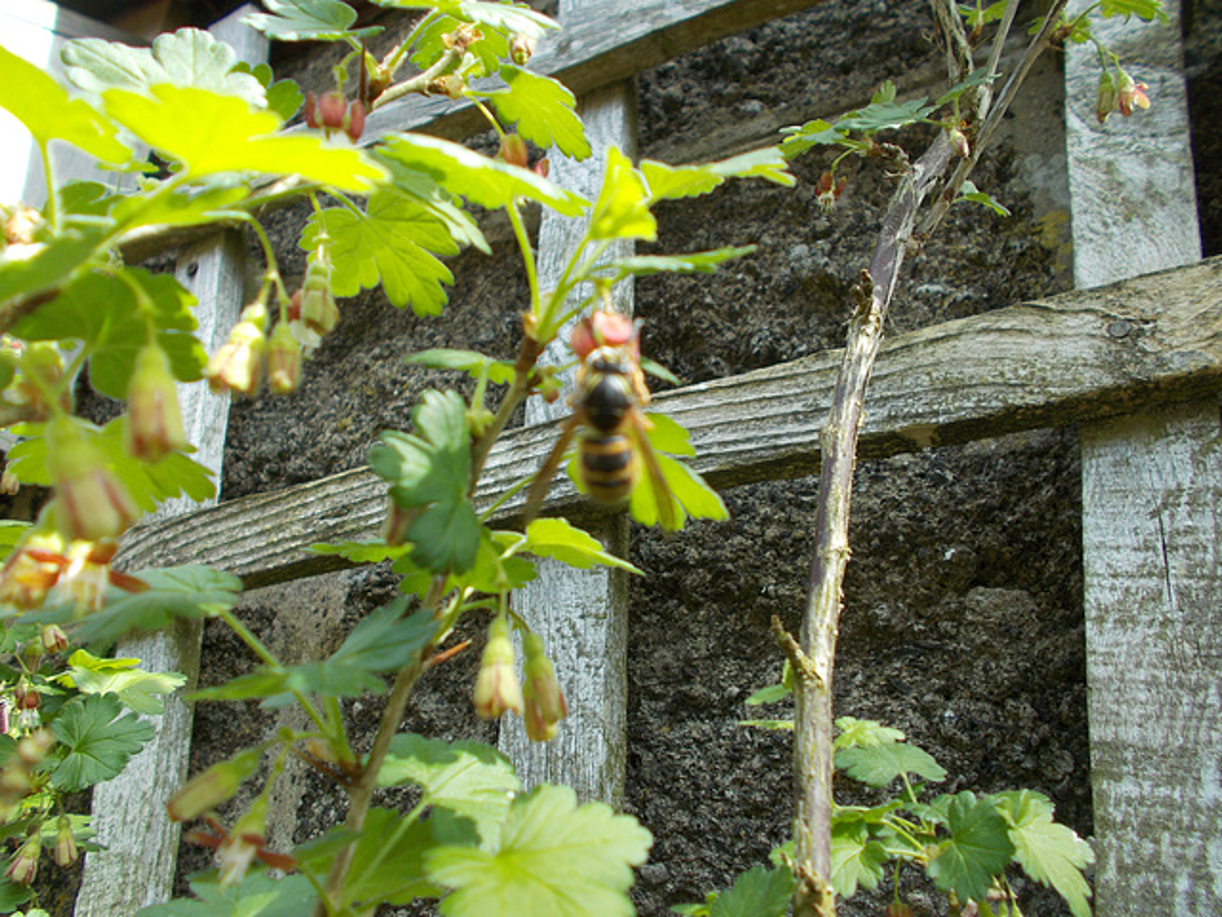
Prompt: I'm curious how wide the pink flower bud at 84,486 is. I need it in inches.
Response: 0.2

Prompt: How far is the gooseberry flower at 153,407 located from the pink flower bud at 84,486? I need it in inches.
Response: 0.4

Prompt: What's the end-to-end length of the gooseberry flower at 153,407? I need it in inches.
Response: 0.4

